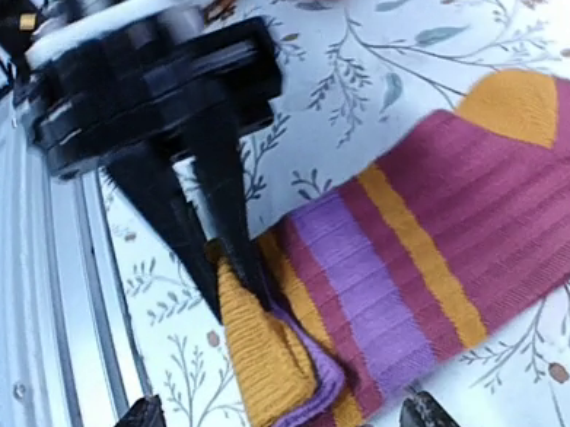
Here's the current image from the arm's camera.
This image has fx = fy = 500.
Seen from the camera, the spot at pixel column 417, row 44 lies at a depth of 25 centimeters.
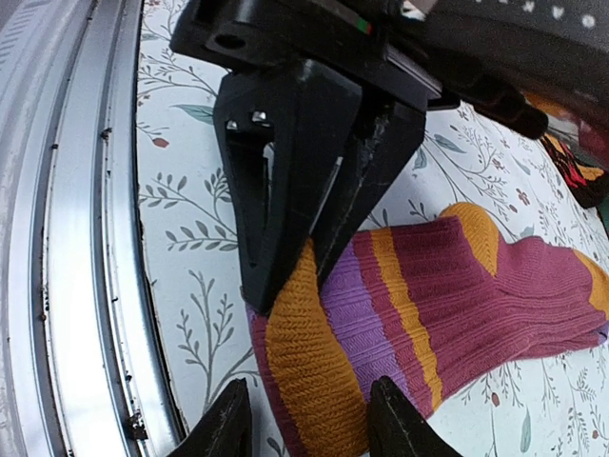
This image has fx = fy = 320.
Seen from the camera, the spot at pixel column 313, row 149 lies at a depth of 8 centimeters.
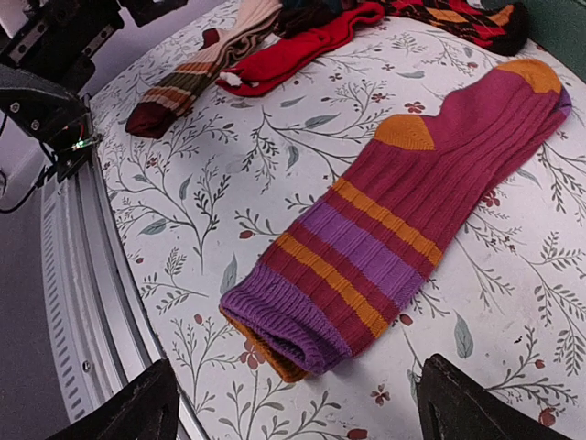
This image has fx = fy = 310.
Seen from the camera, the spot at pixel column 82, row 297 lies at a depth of 25 centimeters.
